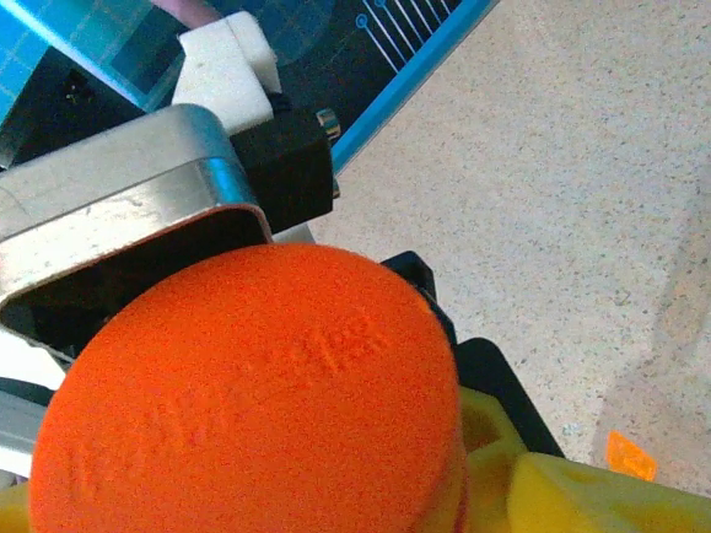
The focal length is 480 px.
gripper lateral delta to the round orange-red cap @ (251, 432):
Left by 0.4in
